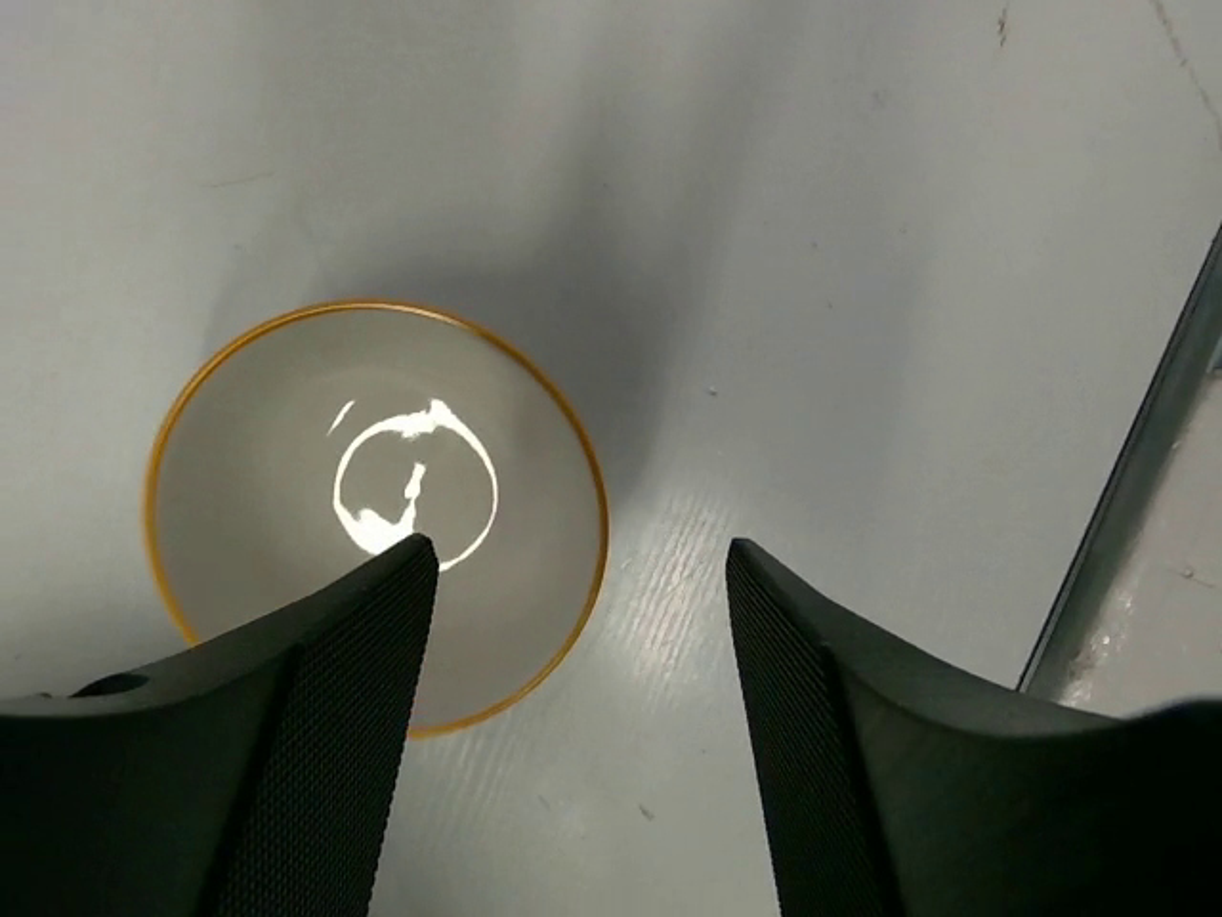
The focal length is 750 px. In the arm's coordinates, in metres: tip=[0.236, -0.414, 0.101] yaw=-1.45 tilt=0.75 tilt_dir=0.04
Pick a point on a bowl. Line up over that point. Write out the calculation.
Bowl: at (350, 428)
Spot straight below the gripper: (572, 482)
Error right in the picture ≈ -0.069 m
Error up in the picture ≈ 0.016 m
Picture right, in the arm's axes = (cos(yaw), sin(yaw)) = (cos(-1.45), sin(-1.45)) = (0.121, -0.993)
Picture up, in the arm's axes = (-sin(yaw), cos(yaw)) = (0.993, 0.121)
Move = error right × picture right + error up × picture up = -0.069 × (0.121, -0.993) + 0.016 × (0.993, 0.121) = (0.008, 0.070) m
Goal = tip + move = (0.236, -0.414) + (0.008, 0.070) = (0.244, -0.344) m
Length of the move = √(0.008² + 0.070²) = 0.070 m
Already lined up (within 0.02 m)? 0.070 ≥ 0.02, so no
